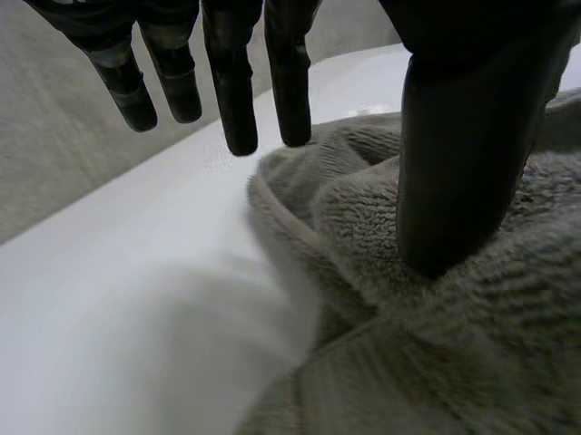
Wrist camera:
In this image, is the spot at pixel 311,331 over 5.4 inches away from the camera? Yes.
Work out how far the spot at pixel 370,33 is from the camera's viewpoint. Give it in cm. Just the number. 105.4
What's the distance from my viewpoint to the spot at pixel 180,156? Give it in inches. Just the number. 21.1
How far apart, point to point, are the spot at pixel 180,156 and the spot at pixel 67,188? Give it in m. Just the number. 0.159
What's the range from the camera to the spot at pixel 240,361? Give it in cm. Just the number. 18.7
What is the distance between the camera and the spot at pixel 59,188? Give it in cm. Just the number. 48.5
